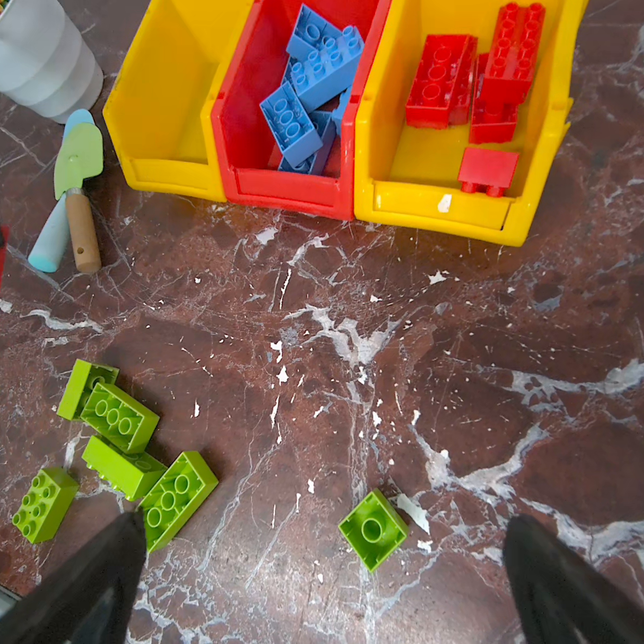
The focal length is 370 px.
Question: Taking x to grow rightward, would the offset dx = x_centre - x_object for the small green brick @ 186,482 be positive or negative?
Answer: positive

Question: If the photo is flipped horizontally, on which side of the small green lego @ 374,527 would the small green brick @ 186,482 appear: right or left?
Answer: right

